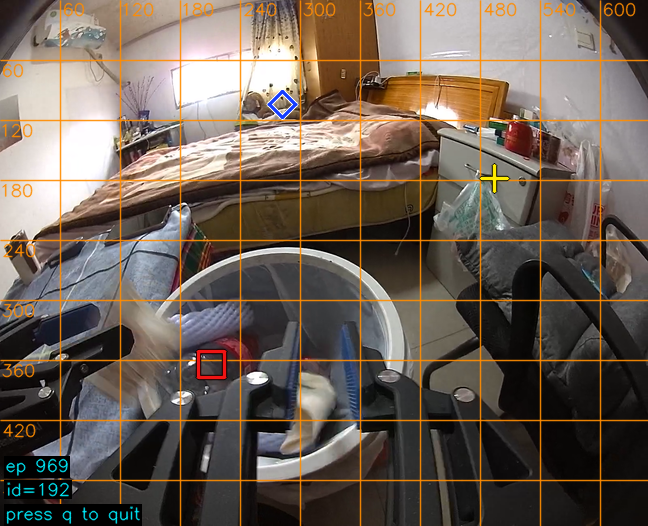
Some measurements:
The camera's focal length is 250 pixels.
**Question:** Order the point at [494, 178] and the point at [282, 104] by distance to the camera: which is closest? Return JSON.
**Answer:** {"estimate": "point at [494, 178]"}

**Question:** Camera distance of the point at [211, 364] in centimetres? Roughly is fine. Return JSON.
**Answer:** {"estimate_cm": 21}

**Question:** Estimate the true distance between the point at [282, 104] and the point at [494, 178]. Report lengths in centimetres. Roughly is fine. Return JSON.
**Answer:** {"estimate_cm": 249}

